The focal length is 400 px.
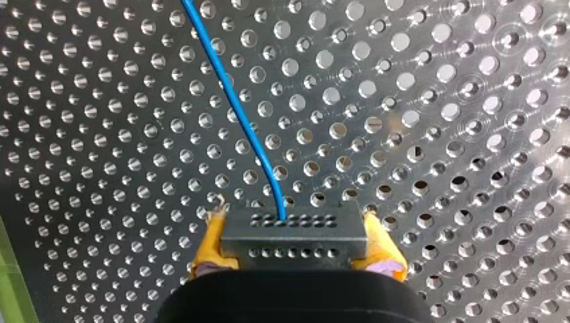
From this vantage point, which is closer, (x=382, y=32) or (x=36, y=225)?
(x=382, y=32)

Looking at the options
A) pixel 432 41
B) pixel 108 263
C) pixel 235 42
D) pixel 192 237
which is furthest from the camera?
pixel 108 263

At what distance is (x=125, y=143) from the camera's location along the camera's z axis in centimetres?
27.1

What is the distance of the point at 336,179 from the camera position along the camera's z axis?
0.792 feet

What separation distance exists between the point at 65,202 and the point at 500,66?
29.6 centimetres

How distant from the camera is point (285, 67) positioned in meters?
0.228

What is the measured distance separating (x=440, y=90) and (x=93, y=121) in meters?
0.218

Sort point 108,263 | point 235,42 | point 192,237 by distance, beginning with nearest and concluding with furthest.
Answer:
point 235,42 < point 192,237 < point 108,263

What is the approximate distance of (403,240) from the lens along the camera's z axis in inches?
9.55

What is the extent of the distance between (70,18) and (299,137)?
16.2cm

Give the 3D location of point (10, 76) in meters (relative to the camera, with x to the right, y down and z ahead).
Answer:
(-0.190, -0.066, 0.278)

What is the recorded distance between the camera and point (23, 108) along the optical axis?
0.930 feet

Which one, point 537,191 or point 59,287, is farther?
point 59,287

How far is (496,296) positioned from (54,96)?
30.8cm

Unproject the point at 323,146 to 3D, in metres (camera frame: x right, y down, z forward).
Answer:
(0.022, -0.016, 0.238)

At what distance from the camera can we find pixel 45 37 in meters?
0.262

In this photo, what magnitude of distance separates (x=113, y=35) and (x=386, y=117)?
172 millimetres

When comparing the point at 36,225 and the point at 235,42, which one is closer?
the point at 235,42

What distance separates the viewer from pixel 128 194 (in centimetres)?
28.3

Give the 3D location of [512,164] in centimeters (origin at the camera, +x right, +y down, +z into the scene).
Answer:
(11.9, -0.4, 21.4)

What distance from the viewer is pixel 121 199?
0.287 metres

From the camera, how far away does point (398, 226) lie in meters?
0.240

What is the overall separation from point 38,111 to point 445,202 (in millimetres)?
273
